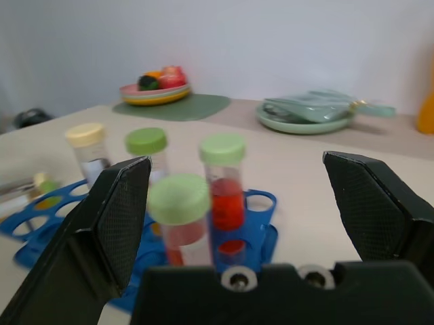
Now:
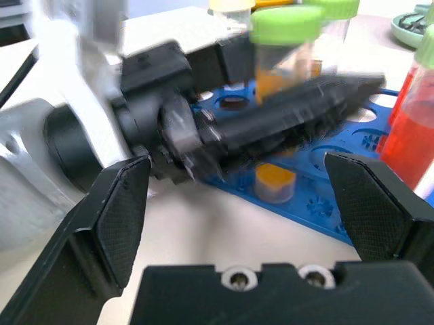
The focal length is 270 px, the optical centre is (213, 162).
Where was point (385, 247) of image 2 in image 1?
on the gripper
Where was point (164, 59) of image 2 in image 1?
out of view
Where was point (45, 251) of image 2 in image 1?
on the gripper
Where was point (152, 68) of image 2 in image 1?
out of view
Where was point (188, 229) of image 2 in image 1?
out of view
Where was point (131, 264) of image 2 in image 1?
on the gripper
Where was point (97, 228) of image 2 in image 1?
on the gripper
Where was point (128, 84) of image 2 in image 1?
out of view
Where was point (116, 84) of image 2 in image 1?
out of view
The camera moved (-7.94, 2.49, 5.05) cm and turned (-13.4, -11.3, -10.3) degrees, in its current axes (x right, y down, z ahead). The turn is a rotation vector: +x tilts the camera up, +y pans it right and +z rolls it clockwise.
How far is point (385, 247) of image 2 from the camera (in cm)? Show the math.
Same point in image 1: it moves with the camera, so can't triangulate
Depth ≈ 6.9 cm
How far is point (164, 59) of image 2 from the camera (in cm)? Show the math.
Same point in image 1: out of view, so can't triangulate
Depth ≈ 11.6 cm
